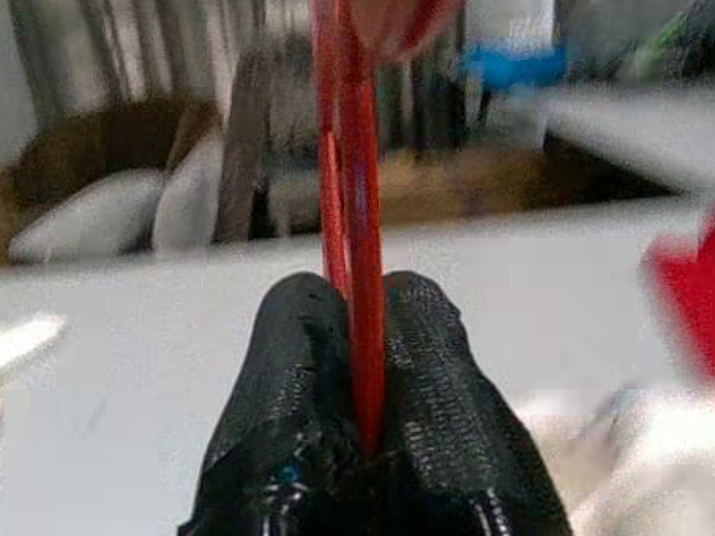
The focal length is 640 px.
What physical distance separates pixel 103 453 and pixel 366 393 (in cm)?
35.1

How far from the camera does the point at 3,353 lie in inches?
18.07

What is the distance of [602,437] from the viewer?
246 mm

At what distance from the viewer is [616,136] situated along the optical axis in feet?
2.97

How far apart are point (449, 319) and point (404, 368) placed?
0.044 feet

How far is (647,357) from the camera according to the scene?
0.40 metres

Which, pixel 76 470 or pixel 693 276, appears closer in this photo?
pixel 76 470

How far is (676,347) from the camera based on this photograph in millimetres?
411

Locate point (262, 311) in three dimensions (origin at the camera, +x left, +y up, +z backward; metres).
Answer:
(0.012, -0.006, -0.083)

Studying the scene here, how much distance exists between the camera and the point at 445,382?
0.220 feet

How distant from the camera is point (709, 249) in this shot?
496mm

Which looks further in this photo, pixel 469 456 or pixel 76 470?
pixel 76 470

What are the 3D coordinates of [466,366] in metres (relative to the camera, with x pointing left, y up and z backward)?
(-0.012, -0.011, -0.071)

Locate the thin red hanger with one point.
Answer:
(340,153)

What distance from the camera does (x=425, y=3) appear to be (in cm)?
5.9

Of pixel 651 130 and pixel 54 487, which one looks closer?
pixel 54 487

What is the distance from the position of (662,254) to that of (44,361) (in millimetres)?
479
